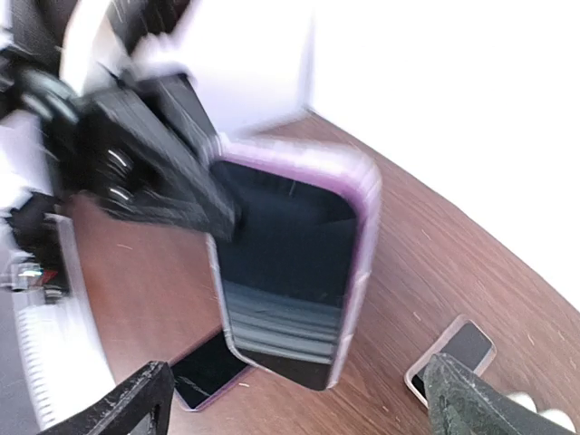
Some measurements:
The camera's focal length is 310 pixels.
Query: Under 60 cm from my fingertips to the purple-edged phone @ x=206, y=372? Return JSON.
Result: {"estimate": true}
